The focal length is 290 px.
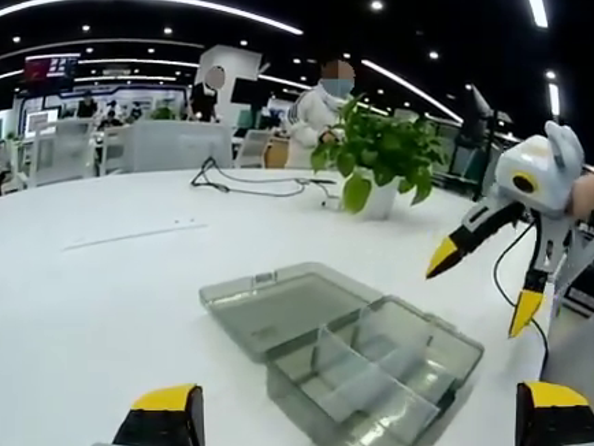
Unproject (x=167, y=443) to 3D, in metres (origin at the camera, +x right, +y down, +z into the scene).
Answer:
(-0.043, 0.061, 0.060)

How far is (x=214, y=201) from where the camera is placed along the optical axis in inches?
27.18

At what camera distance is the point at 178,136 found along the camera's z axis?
3.607 ft

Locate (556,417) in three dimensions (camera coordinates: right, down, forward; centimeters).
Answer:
(7.5, 5.7, 4.4)

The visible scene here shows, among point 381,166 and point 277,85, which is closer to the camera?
point 381,166

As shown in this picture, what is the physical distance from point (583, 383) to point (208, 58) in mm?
6071

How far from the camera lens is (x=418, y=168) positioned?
2.143 ft

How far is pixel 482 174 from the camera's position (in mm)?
1854

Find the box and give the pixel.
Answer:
(371, 365)

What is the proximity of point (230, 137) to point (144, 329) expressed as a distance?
1122 millimetres

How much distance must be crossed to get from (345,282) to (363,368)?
149 millimetres

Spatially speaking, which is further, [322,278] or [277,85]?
[277,85]

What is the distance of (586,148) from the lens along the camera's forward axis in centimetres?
303.4

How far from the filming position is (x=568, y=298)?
5.931 ft

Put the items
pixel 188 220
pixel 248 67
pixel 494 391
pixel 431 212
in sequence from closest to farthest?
pixel 494 391 → pixel 188 220 → pixel 431 212 → pixel 248 67

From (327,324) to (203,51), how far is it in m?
6.178

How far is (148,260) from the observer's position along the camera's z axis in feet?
1.235

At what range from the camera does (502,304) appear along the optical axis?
0.376 meters
